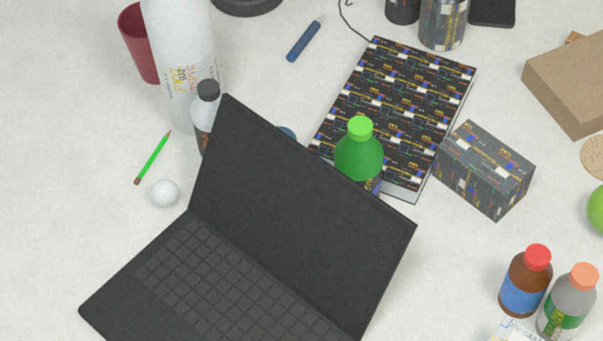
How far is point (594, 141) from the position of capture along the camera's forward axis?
3.821 feet

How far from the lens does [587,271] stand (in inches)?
35.00

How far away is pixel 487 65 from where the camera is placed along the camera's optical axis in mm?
1259

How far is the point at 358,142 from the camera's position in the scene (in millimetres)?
972

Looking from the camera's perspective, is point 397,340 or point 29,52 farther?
point 29,52

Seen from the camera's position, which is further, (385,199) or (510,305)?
(385,199)

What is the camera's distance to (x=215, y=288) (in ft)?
3.411

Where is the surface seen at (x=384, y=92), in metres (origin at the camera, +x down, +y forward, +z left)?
(-0.115, 1.189, -0.123)

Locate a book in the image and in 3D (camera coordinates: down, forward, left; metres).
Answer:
(399,111), at (-0.086, 1.168, -0.142)

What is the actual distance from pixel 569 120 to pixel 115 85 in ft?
2.256

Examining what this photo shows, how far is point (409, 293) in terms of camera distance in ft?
3.413

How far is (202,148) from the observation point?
113.2 centimetres

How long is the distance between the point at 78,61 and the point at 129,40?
16.2 centimetres

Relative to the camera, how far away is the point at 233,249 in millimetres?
1071

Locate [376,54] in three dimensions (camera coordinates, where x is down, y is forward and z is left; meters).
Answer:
(-0.179, 1.233, -0.115)

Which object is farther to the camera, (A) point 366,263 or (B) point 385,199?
(B) point 385,199

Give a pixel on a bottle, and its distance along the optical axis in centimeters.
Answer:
(526, 281), 94.4 centimeters

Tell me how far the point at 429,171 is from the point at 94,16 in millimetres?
624

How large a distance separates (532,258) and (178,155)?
0.526 meters
